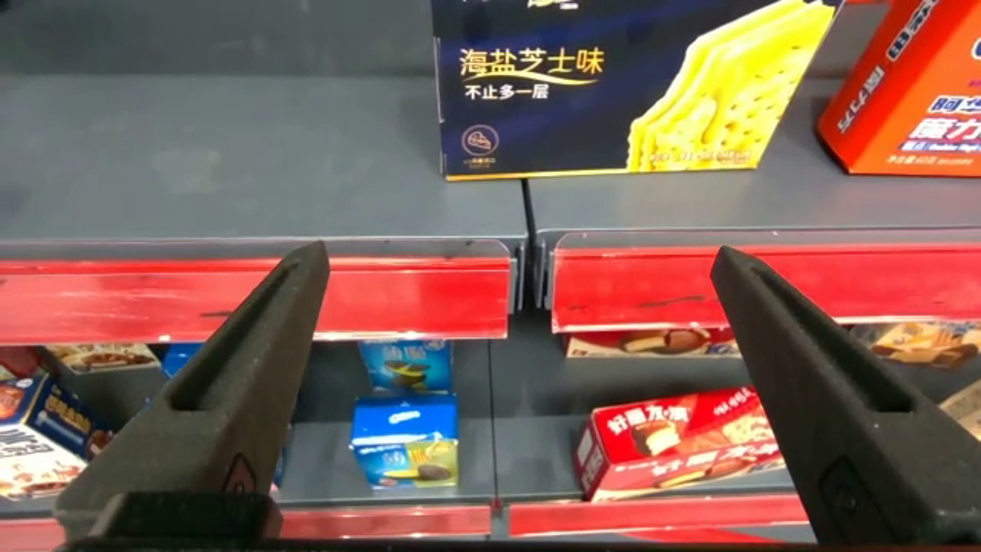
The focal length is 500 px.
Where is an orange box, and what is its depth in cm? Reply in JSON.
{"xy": [900, 120], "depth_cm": 22.6}
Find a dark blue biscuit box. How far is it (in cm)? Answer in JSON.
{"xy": [52, 437], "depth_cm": 43.1}
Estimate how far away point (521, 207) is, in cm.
23.0
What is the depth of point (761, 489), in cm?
52.6
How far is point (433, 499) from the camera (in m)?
0.520
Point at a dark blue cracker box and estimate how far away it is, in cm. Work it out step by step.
Position in the image: (403, 428)
Opposite edges: (351, 443), (455, 439)
Size in pixels = sqrt((455 - 351)**2 + (443 - 439)**2) = 104 px
Real size ~ 9.3 cm
Depth = focal length * real size / size in pixels = 500 * 9.3 / 104 = 44.7 cm
